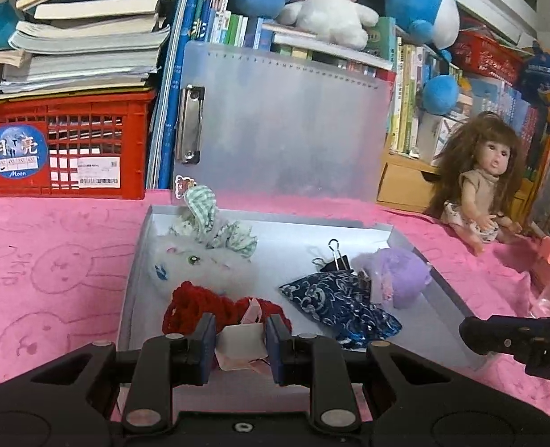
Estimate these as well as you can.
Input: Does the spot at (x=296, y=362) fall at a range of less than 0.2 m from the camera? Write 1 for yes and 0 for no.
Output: 1
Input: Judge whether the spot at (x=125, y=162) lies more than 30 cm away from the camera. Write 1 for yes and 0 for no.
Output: 1
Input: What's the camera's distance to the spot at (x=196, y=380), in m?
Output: about 0.091 m
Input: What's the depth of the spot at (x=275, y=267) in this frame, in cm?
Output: about 33.2 cm
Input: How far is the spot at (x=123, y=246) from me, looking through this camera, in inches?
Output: about 12.5 in
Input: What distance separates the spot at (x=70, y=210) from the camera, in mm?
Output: about 361 mm
